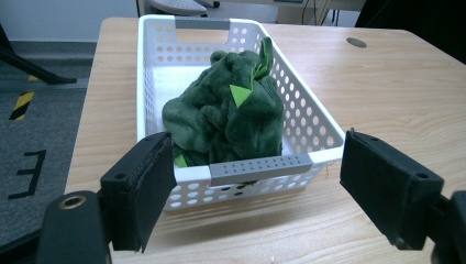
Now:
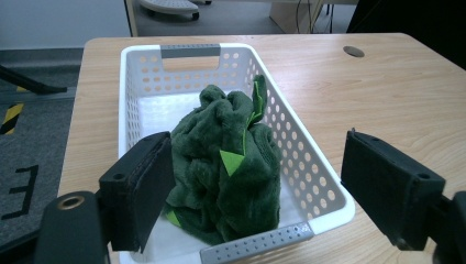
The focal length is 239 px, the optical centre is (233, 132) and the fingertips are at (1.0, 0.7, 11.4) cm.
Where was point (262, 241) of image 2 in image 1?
[265, 163]
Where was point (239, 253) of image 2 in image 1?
[244, 170]
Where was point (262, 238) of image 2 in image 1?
[265, 161]
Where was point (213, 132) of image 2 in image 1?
[224, 76]
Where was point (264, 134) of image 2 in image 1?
[270, 81]
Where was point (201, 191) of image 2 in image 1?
[210, 134]
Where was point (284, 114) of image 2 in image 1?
[288, 77]
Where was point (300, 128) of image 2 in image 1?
[303, 86]
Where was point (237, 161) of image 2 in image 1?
[245, 94]
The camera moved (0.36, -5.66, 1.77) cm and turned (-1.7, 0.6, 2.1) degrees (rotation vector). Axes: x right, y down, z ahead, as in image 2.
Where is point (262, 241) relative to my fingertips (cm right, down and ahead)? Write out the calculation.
Same point in image 1: (265, 163)
Lens distortion: small
With the camera's turn undone = (265, 163) rotated by (1.7, -0.6, -2.1) degrees = (263, 155)
Parallax in y = 155 - 241 = -86 px
Pixels from centre = 155 - 132 = 23 px
Depth = (focal length * move down - pixels from centre * move ahead) / parallax = (239 * (-5.66) - 23 * 1.77) / (-86) = (-1352.74 - 40.71) / (-86) = -1393.45 / (-86) = 16.2 cm
Right of the camera = (x - centre x) * depth / focal length = (262 - 233) * 16.2 / 239 = 2.0 cm
Down from the camera = (y - centre y) * depth / focal length = (241 - 132) * 16.2 / 239 = 7.4 cm
From the fingertips = (right, down, depth) - fingertips = (2.0, 7.4, 16.2) - (1.0, 0.7, 11.4) = (1.0, 6.7, 4.8) cm
Between the fingers? no
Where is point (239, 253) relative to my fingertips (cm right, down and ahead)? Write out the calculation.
Same point in image 1: (244, 170)
Lens distortion: small
With the camera's turn undone = (244, 170) rotated by (1.7, -0.6, -2.1) degrees = (243, 162)
Parallax in y = 162 - 253 = -91 px
Pixels from centre = 162 - 132 = 30 px
Depth = (focal length * move down - pixels from centre * move ahead) / parallax = (239 * (-5.66) - 30 * 1.77) / (-91) = (-1352.74 - 53.1) / (-91) = -1405.84 / (-91) = 15.4 cm
Right of the camera = (x - centre x) * depth / focal length = (239 - 233) * 15.4 / 239 = 0.4 cm
Down from the camera = (y - centre y) * depth / focal length = (253 - 132) * 15.4 / 239 = 7.8 cm
From the fingertips = (right, down, depth) - fingertips = (0.4, 7.8, 15.4) - (1.0, 0.7, 11.4) = (-0.6, 7.1, 4.0) cm
Between the fingers? no
